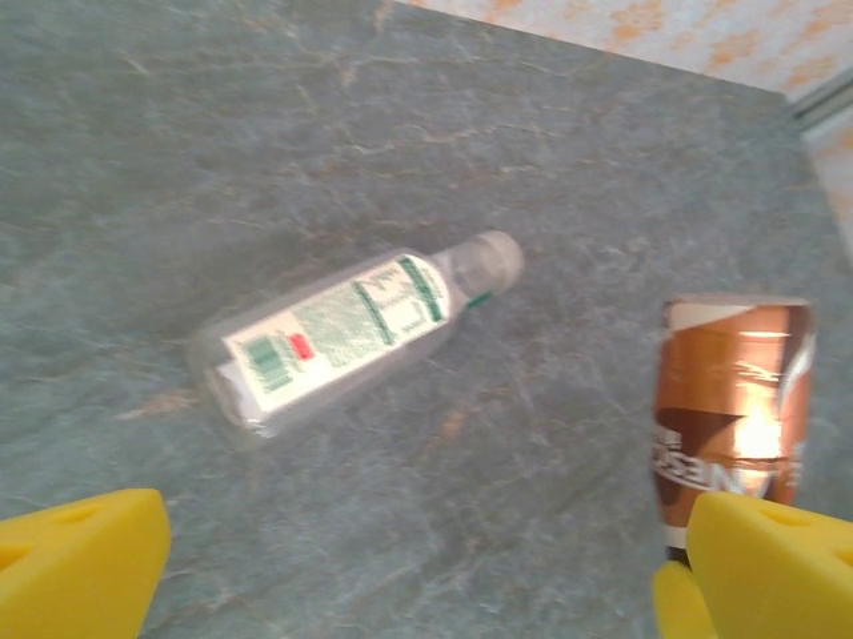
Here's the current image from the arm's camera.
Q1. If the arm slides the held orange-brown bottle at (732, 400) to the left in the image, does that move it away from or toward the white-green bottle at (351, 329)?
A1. toward

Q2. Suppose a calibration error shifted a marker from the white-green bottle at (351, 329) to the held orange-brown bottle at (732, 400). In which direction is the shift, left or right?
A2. right

